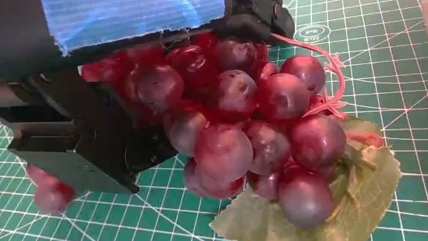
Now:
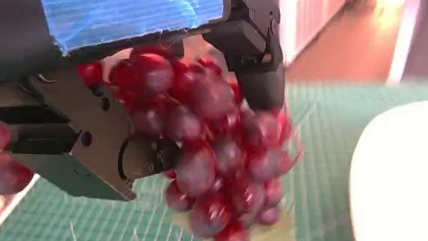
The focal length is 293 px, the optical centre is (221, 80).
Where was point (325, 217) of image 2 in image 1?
[373, 35]
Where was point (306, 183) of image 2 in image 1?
[344, 6]
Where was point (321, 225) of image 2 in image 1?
[366, 45]
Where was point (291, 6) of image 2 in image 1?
out of view
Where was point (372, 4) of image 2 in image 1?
out of view
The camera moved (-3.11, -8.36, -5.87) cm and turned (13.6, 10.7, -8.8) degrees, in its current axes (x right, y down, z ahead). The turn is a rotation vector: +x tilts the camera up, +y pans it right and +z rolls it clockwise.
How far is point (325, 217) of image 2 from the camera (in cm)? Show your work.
Same point in image 1: (373, 35)
Lens distortion: small
Without the rotation = (373, 35) rotated by (-13.6, -10.7, 8.8) degrees = (309, 124)
Disparity in y = 124 - 217 = -93 px
Pixels from centre = 124 - 80 = 44 px
Depth = (focal length · move down - pixels from centre · move ahead) / disparity = (293 · (-8.36) - 44 · (-5.87)) / (-93) = (-2449.48 - (-258.28)) / (-93) = -2191.2 / (-93) = 23.6 cm
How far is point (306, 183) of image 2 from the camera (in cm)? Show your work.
Same point in image 1: (344, 6)
Lens distortion: small
Without the rotation = (344, 6) rotated by (-13.6, -10.7, 8.8) degrees = (285, 93)
Disparity in y = 93 - 183 = -90 px
Pixels from centre = 93 - 80 = 13 px
Depth = (focal length · move down - pixels from centre · move ahead) / disparity = (293 · (-8.36) - 13 · (-5.87)) / (-90) = (-2449.48 - (-76.31)) / (-90) = -2373.17 / (-90) = 26.4 cm
